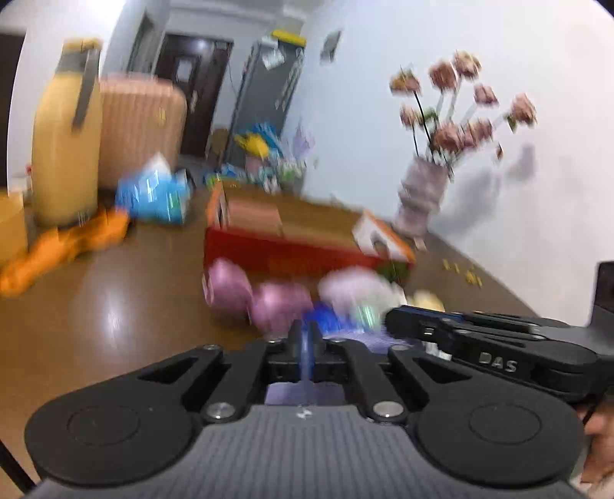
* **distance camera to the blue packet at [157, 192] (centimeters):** 44.1
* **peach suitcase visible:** yes
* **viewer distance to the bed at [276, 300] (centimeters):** can't see any bed
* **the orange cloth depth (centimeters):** 29.5
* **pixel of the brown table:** [115, 307]
